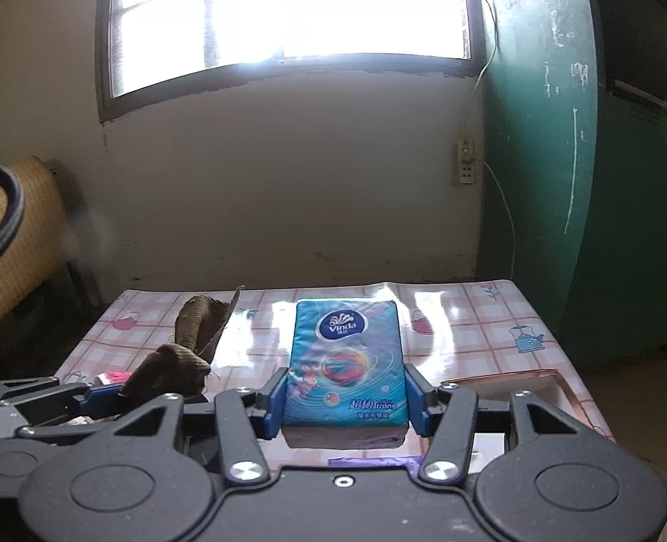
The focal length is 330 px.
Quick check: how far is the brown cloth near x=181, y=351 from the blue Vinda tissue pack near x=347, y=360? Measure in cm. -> Roughly 9.1 centimeters
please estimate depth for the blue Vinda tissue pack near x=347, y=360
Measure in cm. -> Roughly 12.1 centimeters
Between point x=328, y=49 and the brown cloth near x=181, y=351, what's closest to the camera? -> The brown cloth near x=181, y=351
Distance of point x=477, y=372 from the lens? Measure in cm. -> Roughly 40.8 centimeters
